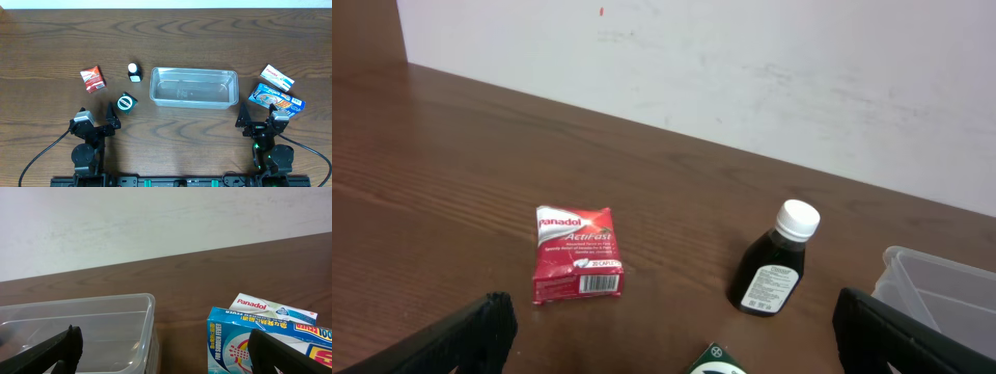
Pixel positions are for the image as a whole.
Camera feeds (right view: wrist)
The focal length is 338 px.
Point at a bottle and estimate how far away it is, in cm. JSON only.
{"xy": [779, 259], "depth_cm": 27.0}
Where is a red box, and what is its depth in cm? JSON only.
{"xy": [578, 255], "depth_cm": 27.3}
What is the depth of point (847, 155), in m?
0.589
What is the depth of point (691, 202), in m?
0.441
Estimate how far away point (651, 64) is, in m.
0.563
